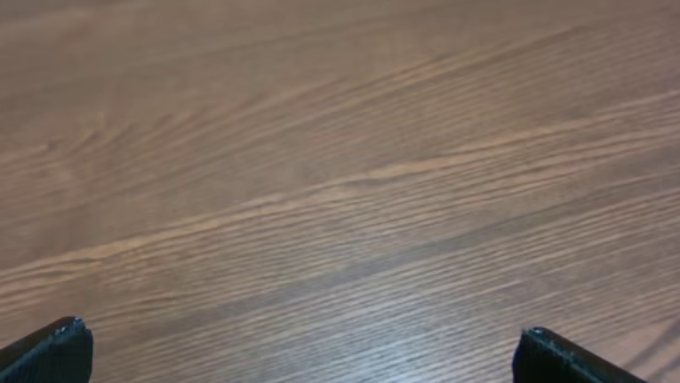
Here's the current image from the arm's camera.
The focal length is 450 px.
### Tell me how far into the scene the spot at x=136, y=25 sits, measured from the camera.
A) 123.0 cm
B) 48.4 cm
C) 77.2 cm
B)

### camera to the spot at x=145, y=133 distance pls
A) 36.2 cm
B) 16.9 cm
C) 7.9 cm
A)

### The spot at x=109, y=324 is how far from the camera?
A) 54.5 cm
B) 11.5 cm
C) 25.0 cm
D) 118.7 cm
C)

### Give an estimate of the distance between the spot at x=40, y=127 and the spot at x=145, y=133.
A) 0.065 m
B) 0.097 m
B)

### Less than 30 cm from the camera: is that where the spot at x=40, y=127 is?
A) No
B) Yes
A)

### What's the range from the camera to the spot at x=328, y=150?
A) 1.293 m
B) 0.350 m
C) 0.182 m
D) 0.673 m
B)

